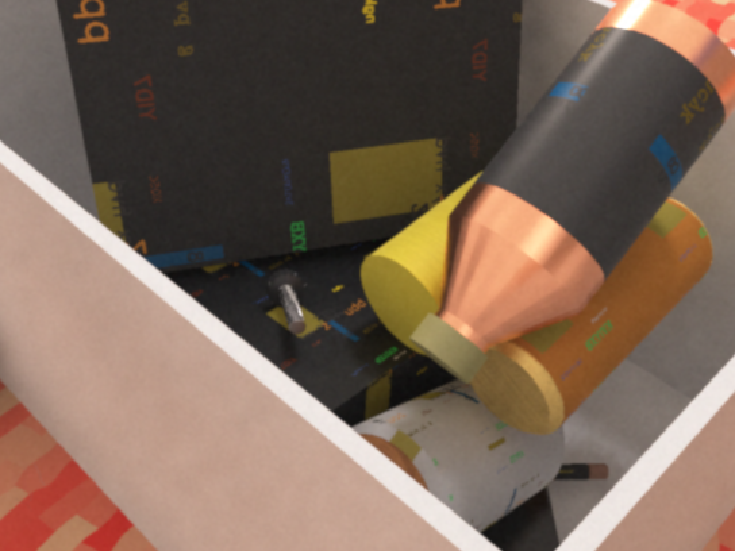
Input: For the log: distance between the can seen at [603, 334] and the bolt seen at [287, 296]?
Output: About 149 millimeters.
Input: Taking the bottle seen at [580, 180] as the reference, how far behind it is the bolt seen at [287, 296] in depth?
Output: About 94 millimeters.
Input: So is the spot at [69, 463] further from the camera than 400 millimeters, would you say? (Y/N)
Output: Y.
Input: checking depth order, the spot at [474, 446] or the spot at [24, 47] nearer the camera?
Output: The spot at [474, 446].
